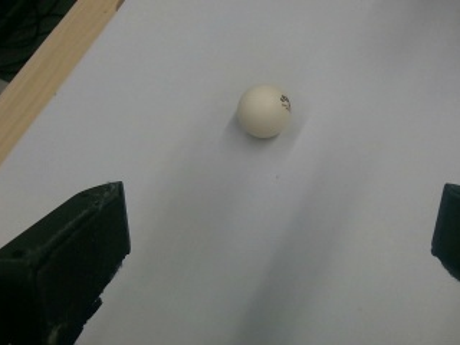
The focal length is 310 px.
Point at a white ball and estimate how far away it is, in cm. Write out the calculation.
Pixel: (265, 105)
Edge pixels: (237, 111), (289, 111)
Apparent size = 289 − 237 = 52 px
Physical size ≈ 3.8 cm
Distance = focal length × physical size / apparent size = 310 × 3.8 / 52 = 22.7 cm
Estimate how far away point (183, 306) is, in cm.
22.0
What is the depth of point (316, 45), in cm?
28.6
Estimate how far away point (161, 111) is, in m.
0.290
